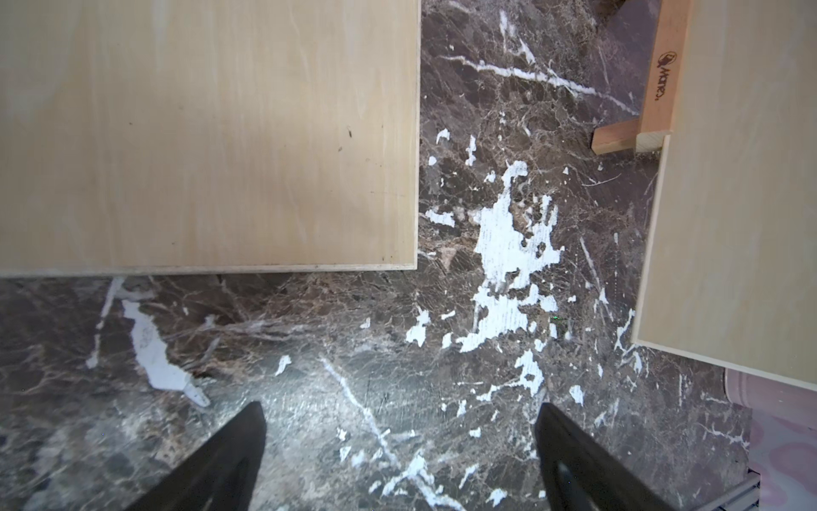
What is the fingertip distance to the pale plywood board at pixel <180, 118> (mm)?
141 mm
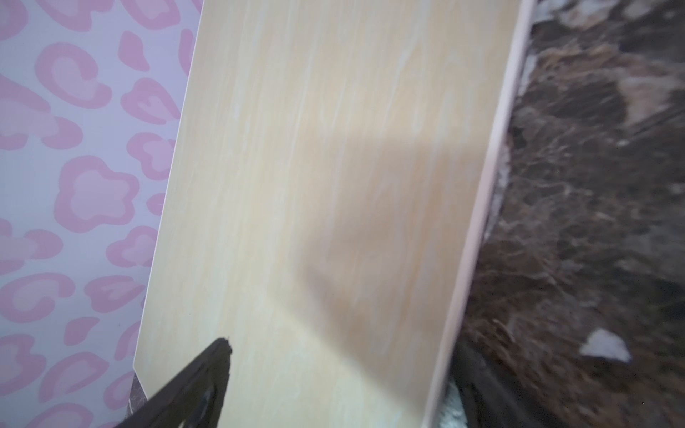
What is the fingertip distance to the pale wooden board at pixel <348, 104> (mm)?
111 mm
